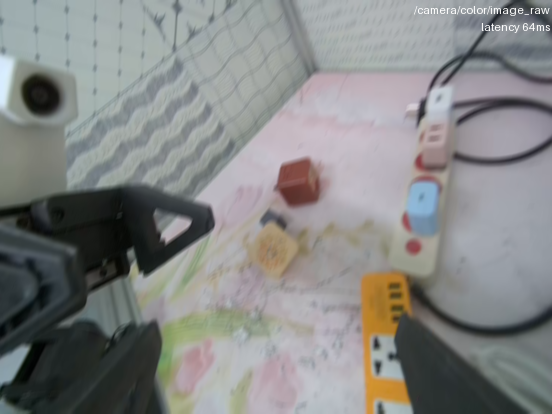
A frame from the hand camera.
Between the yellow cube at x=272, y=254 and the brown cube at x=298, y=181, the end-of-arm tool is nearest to the yellow cube.
